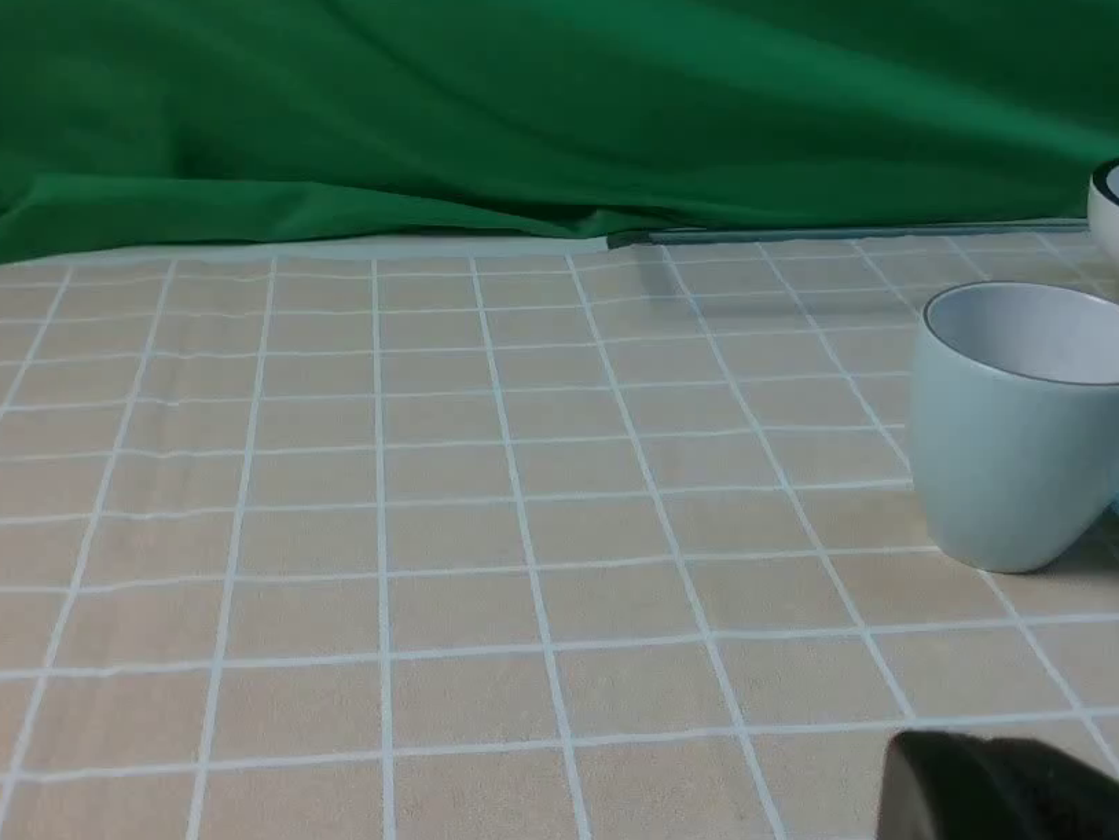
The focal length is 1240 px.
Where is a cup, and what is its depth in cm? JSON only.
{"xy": [1031, 406], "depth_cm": 34.6}
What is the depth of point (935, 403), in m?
0.368
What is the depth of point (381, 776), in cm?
31.5
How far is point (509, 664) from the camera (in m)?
0.352
